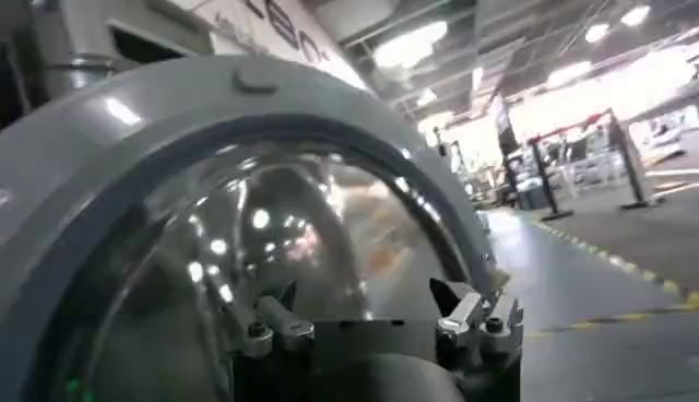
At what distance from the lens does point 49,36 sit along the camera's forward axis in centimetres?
33.9

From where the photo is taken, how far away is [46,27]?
1.116 feet

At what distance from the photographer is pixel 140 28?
0.407 m

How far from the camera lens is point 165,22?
0.450m

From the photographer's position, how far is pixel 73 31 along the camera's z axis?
1.124 ft

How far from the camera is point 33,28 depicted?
34.1cm
